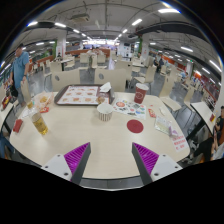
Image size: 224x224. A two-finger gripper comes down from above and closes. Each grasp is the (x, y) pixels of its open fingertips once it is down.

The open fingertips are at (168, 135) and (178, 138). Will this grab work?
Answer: Yes

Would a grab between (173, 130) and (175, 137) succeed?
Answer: No

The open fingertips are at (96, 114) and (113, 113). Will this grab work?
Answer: Yes

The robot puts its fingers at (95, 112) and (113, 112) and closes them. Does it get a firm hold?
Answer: Yes

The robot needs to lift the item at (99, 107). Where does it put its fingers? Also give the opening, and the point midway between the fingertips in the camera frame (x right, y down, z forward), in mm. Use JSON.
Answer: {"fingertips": [[96, 113], [113, 114]], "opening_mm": 90, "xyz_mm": [-38, 11, 436]}

